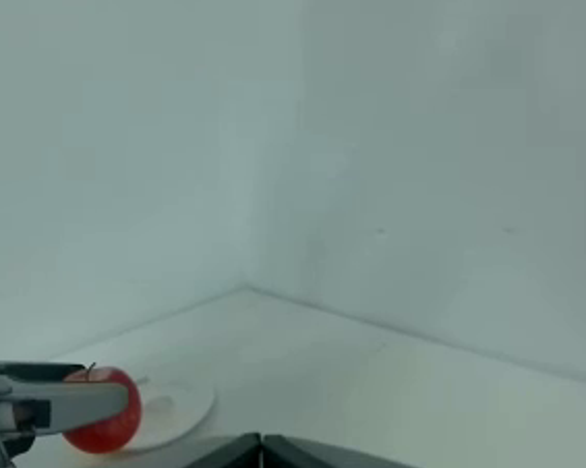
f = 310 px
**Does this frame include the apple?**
Yes.

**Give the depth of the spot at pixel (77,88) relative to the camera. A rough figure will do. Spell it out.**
Five hundred thirty-seven millimetres.

